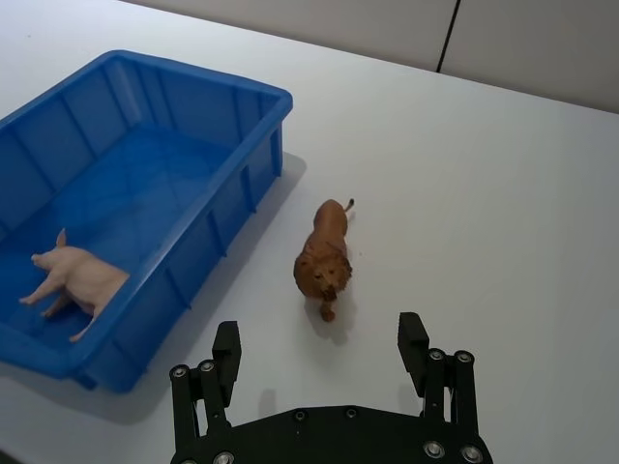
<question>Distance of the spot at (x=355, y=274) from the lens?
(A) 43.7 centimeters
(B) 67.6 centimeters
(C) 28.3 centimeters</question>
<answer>(C)</answer>
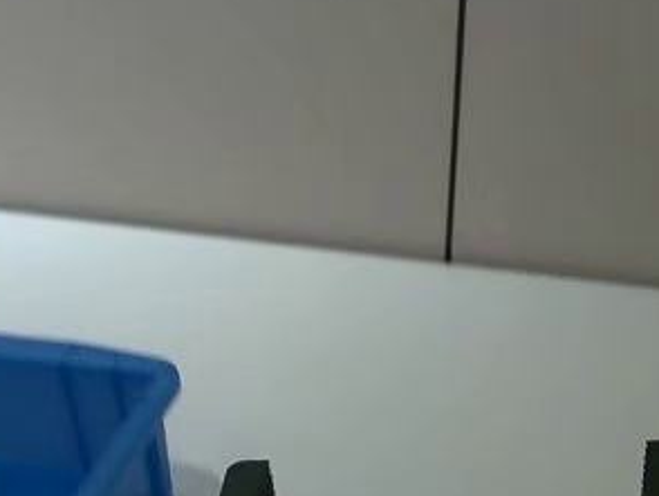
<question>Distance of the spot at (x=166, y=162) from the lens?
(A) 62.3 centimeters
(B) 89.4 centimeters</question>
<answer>(A)</answer>
